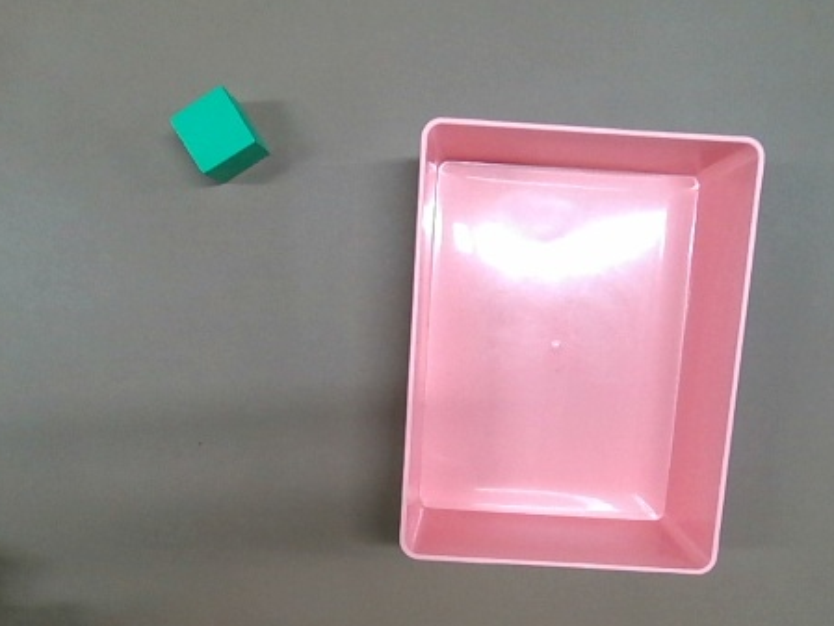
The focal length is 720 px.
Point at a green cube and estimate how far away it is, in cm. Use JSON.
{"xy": [216, 130], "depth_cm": 54.6}
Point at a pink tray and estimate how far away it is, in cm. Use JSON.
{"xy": [582, 253], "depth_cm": 60.8}
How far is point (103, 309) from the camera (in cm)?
61.8
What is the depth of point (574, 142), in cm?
52.6
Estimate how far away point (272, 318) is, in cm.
61.9
